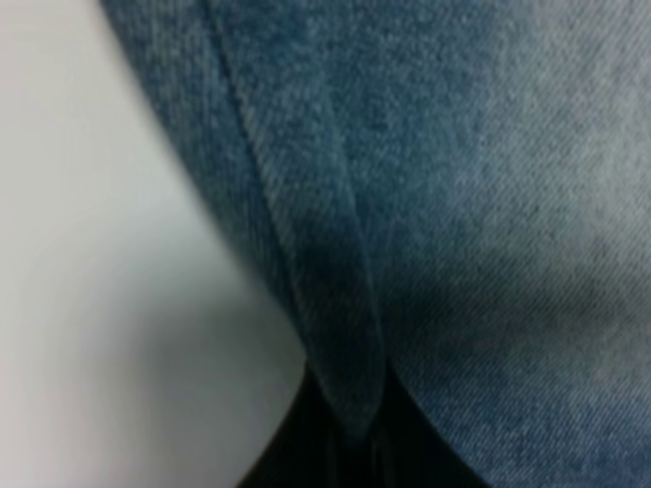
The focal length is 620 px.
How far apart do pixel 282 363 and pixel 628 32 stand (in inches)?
2.99

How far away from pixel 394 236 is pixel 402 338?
0.065 ft

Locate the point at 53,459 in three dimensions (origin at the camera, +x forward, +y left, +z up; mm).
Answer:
(118, 52, -40)

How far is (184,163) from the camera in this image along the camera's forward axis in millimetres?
93

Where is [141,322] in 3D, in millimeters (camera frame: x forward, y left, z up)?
(105, 31, -13)

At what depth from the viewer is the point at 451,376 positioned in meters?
0.114

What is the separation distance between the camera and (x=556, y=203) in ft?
0.332

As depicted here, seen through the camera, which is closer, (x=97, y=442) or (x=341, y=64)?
(x=341, y=64)

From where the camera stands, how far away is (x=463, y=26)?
0.293 ft

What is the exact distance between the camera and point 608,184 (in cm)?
10.0

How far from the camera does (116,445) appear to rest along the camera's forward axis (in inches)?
4.61

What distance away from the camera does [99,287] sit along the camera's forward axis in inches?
3.99

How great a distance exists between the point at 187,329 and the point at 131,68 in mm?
44

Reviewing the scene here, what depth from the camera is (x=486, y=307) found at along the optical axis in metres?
0.108

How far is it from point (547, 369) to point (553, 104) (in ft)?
0.158

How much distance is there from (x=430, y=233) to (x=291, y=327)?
0.094ft

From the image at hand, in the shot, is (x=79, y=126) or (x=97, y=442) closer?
(x=79, y=126)

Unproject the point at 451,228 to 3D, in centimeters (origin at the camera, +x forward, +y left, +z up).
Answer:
(10.2, -2.0, 0.3)

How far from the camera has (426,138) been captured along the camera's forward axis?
0.316ft
